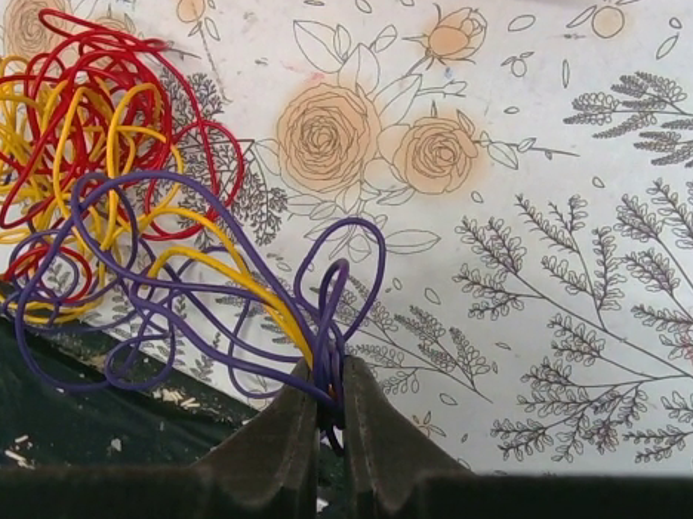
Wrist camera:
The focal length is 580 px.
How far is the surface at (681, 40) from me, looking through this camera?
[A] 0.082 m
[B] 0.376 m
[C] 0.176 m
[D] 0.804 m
[C]
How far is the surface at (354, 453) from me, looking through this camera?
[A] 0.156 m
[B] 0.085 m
[B]
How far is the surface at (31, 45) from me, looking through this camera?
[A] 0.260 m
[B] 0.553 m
[A]
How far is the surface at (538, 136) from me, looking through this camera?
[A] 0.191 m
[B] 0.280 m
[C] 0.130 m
[A]
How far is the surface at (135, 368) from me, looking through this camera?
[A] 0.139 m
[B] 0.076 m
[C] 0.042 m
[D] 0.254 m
[D]
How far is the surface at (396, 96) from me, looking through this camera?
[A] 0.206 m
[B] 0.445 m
[A]
